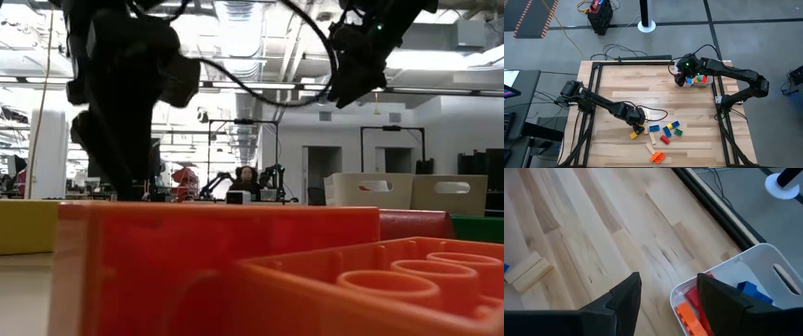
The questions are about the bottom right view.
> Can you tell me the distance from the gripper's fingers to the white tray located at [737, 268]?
About 25.7 cm
